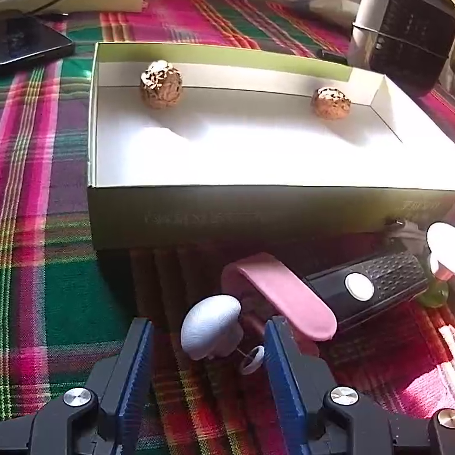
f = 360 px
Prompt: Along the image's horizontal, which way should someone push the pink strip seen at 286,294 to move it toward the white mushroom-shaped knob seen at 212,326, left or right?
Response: left

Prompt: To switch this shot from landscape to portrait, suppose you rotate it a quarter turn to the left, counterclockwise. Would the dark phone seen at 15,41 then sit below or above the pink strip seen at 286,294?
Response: below

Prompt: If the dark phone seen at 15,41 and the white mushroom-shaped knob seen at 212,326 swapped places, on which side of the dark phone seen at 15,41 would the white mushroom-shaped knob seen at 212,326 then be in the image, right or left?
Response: left

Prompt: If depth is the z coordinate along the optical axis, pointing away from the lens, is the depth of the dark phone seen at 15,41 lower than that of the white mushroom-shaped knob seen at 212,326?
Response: no

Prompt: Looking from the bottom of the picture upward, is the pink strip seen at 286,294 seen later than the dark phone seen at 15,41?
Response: no

